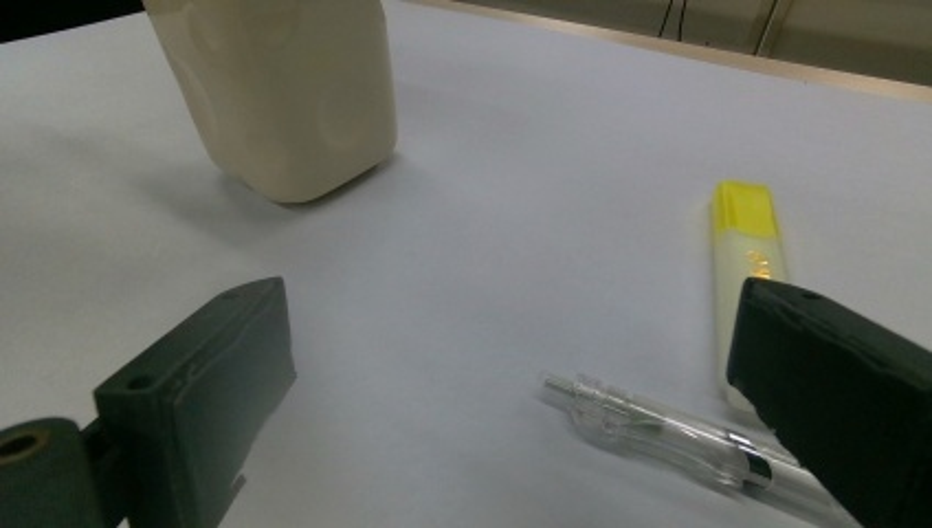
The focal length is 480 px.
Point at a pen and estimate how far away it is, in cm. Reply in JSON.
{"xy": [629, 423], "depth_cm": 14.2}
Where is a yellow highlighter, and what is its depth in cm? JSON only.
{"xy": [746, 243], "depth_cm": 18.7}
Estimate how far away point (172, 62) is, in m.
0.205
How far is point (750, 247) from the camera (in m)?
0.184
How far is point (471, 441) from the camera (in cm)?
14.2
